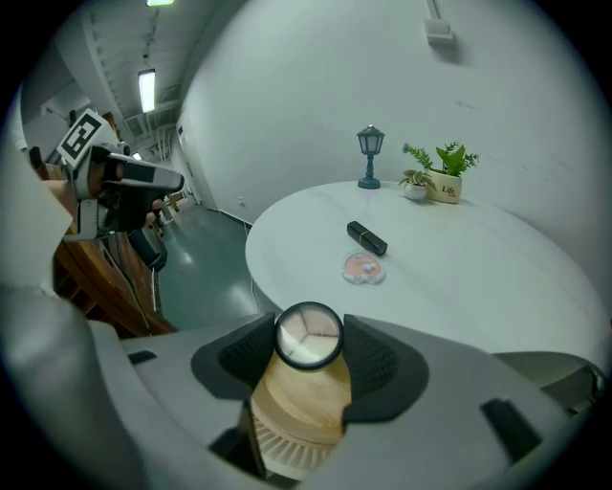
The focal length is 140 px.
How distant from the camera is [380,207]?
1.053ft

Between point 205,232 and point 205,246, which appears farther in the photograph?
point 205,232

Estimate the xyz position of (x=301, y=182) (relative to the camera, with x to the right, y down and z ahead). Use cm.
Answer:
(-5.2, -39.9, 87.6)

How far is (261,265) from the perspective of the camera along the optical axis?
0.208 meters

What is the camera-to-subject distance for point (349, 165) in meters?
0.625

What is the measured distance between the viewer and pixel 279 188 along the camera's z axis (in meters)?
1.044

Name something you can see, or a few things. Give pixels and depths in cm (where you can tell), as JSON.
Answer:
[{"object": "small blue lamp", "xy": [370, 153], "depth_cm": 37.5}, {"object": "round compact", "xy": [308, 337], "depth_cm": 9.1}, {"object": "pink compact", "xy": [364, 268], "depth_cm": 17.5}, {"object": "white table", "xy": [497, 286]}, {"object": "black lipstick tube", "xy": [368, 237], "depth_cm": 20.2}]

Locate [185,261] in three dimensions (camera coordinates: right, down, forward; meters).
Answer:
(-1.554, 0.207, 1.471)

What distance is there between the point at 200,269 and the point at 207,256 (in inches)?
8.94

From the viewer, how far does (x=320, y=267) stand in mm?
193

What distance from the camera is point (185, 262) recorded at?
146.4cm

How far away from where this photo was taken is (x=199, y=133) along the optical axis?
1.485 m

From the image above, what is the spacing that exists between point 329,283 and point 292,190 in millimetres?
921

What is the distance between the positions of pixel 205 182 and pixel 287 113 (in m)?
2.448

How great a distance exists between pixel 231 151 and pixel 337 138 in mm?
1175

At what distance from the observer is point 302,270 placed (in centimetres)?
19.3

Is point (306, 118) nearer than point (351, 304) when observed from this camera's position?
No

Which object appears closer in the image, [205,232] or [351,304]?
[351,304]
